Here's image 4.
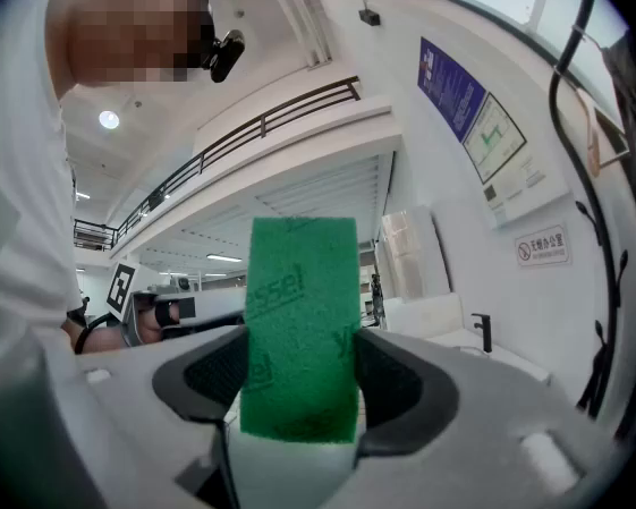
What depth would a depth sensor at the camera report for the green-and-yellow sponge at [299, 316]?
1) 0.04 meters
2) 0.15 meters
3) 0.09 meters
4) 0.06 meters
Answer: 3
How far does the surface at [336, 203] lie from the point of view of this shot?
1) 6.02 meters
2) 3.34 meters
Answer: 2
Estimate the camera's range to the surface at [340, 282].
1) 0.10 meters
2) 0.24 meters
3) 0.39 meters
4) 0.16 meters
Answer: 1
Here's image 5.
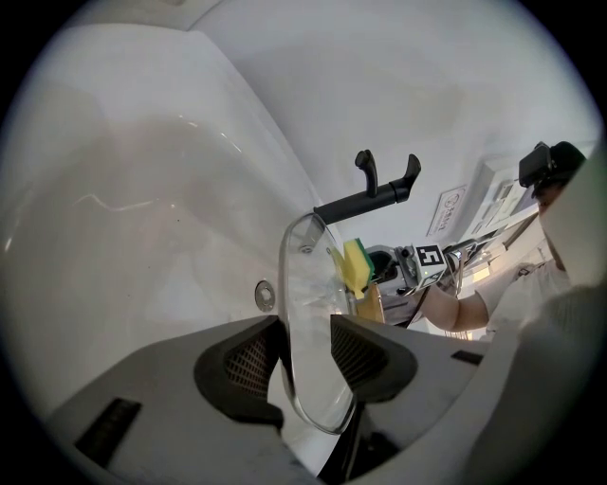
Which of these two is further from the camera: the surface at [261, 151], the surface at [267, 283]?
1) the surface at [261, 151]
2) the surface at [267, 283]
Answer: 2
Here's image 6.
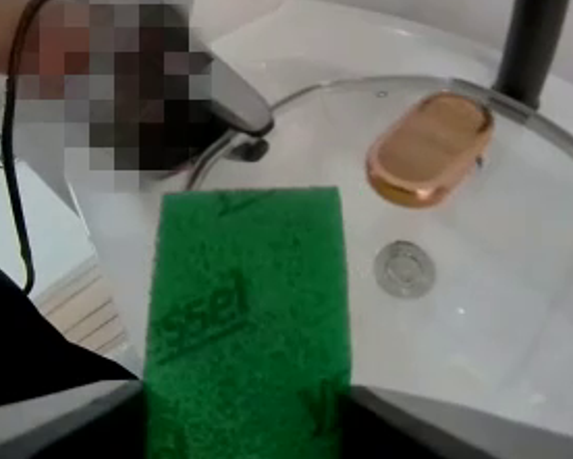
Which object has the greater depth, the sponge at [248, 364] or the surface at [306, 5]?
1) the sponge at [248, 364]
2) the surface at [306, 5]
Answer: 2
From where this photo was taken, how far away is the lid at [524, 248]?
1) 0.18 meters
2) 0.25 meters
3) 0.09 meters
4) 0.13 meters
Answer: 1
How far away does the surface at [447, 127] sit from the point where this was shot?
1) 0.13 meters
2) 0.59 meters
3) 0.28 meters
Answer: 1
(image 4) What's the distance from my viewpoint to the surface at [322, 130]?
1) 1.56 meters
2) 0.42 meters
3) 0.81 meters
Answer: 1
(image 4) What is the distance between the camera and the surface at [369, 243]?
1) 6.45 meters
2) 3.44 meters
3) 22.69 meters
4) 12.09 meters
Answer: 1
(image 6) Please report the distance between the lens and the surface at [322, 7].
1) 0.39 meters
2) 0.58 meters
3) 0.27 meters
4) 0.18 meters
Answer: 1
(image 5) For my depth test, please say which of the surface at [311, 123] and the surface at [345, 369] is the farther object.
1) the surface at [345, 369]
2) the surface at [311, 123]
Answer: 2
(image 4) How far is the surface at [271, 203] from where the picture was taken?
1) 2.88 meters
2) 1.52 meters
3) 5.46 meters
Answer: 1
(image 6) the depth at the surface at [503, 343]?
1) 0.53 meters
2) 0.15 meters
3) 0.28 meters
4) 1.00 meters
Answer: 2
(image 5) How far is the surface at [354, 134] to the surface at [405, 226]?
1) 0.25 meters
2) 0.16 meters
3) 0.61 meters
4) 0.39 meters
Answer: 4
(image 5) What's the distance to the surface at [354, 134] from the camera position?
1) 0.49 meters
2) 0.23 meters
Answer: 2
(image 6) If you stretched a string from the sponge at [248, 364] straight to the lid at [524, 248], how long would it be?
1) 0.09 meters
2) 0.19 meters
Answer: 2
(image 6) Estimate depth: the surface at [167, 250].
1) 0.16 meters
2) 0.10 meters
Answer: 2
